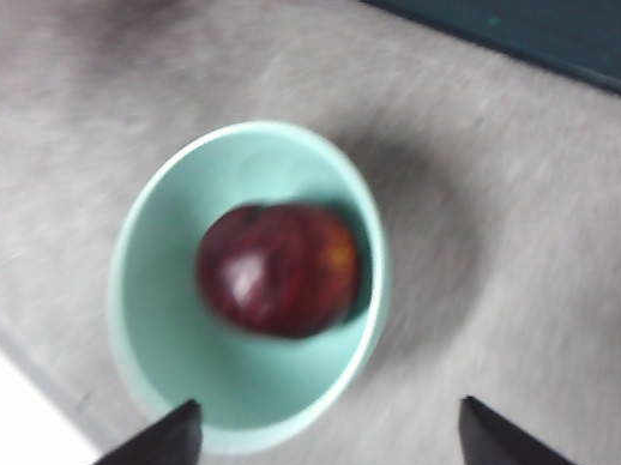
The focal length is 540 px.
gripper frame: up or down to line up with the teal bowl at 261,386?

down

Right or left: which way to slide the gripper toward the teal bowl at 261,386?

left

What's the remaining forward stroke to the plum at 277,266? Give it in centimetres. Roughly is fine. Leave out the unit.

8

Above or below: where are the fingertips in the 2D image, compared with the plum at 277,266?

below

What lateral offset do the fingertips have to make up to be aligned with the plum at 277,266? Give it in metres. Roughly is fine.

left: 0.02

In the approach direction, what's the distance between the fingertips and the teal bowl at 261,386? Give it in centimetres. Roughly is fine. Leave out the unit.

9

